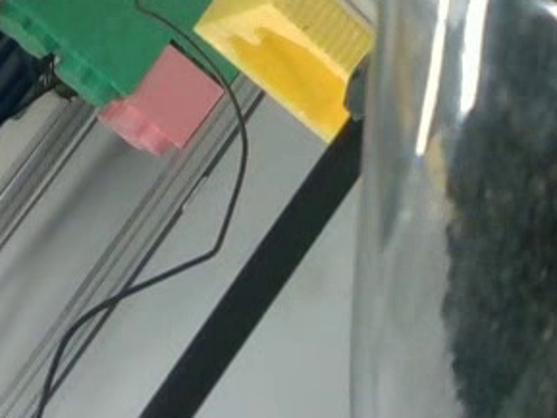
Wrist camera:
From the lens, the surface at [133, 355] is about 201 centimetres away.
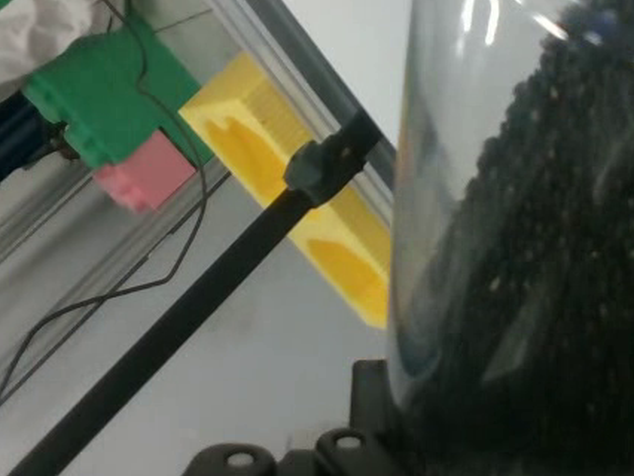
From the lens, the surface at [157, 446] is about 147 centimetres away.
